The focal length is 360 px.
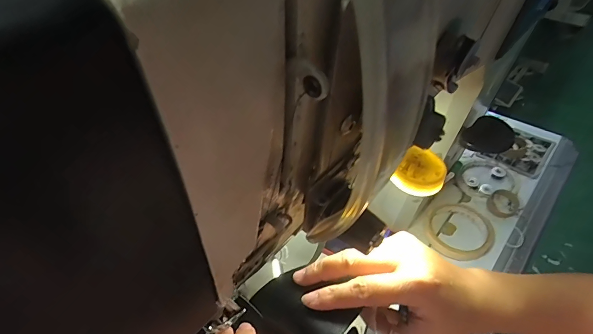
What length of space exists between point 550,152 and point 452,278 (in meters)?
0.479

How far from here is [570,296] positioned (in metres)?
0.307

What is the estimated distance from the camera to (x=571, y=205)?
1462 mm

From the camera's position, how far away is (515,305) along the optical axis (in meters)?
0.268

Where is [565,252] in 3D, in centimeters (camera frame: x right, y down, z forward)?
(91.9, 29.3, 124.0)

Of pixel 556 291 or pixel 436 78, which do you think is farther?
pixel 556 291

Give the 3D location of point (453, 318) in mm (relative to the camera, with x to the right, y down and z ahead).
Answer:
(105, 101, 241)

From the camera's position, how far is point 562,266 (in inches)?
46.68

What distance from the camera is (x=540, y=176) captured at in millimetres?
580

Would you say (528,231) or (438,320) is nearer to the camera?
(438,320)

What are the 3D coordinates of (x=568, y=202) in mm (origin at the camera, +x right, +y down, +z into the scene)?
(1123, 147, 1497)

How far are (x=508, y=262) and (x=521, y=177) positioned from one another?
0.505 feet

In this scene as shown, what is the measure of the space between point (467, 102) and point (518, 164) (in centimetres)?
33.6

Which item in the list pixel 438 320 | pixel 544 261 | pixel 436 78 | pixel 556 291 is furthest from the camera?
pixel 544 261

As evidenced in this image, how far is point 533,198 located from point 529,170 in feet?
0.181

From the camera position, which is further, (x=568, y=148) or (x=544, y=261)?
(x=544, y=261)

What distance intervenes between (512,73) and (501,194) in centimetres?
153.7

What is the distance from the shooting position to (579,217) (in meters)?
1.406

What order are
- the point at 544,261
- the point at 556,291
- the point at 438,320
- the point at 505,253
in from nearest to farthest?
the point at 438,320 → the point at 556,291 → the point at 505,253 → the point at 544,261

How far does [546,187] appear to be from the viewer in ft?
1.878

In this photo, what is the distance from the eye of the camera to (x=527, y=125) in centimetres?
63.2

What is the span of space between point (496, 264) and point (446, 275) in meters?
0.309

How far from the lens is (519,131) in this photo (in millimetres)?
633
